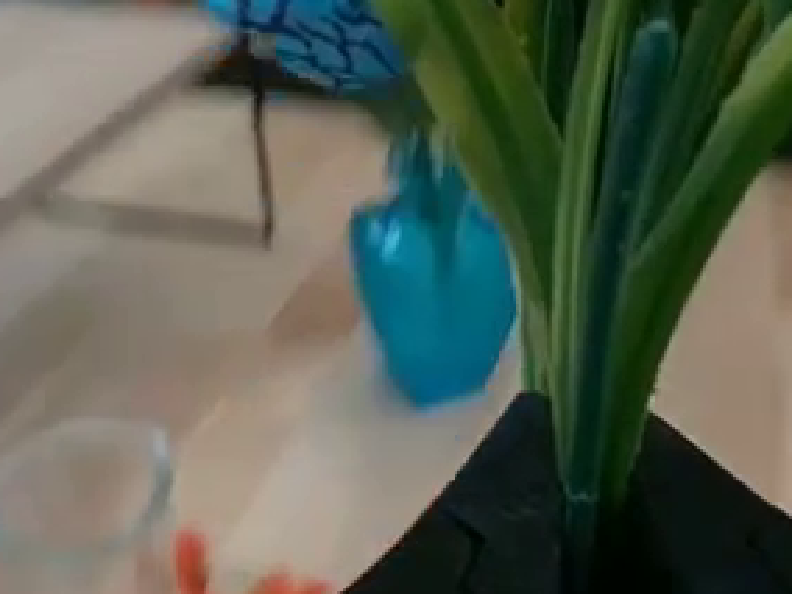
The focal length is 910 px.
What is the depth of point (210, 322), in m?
0.52
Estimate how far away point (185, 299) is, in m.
0.54
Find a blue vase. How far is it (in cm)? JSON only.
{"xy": [428, 244], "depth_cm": 40.2}
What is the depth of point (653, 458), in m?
0.08
